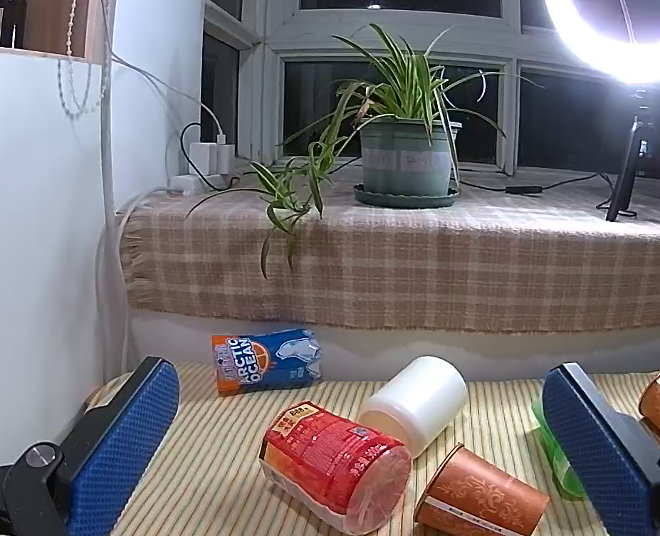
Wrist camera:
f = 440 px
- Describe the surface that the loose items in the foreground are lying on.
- A striped cloth
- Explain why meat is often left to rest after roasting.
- Resting helps the meat keep its juices when it is cut.
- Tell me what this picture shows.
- A gripper's two blue-padded fingers reach toward containers and a cup lying on their sides, with a potted plant and a bright ring light by a window behind them.
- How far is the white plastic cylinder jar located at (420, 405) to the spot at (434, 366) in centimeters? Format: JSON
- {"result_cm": 5.6}
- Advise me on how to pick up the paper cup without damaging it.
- Grip it gently to avoid crushing it.
